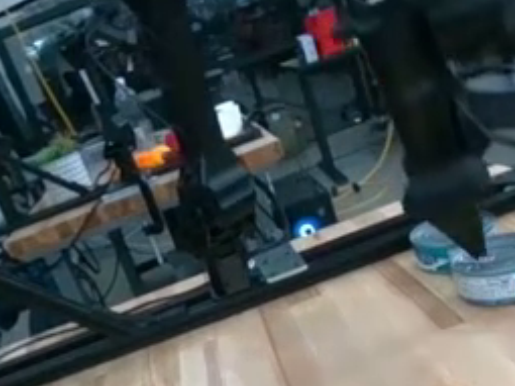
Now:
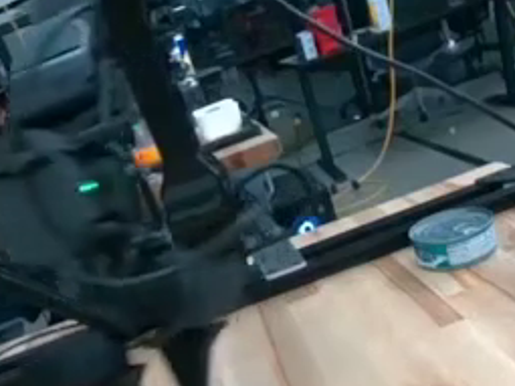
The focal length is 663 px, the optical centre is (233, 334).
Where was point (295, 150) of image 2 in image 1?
[296, 153]
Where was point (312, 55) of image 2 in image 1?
[312, 58]
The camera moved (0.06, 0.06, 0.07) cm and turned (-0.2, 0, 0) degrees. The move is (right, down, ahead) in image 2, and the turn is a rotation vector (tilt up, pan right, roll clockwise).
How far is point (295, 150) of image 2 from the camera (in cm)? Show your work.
In image 1: (296, 153)
Lens distortion: small
With the camera's turn undone = (296, 153) rotated by (0.2, 0, 0) degrees = (296, 151)
Shift in x = 296 - 295 = 1 px, too small to triangulate
Estimated depth: about 461.2 cm
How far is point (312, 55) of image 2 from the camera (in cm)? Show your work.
In image 1: (312, 58)
Lens distortion: small
With the camera's turn undone = (312, 58) rotated by (0.2, 0, 0) degrees = (312, 55)
Shift in x = 312 - 312 = 0 px, too small to triangulate
Estimated depth: about 419.7 cm
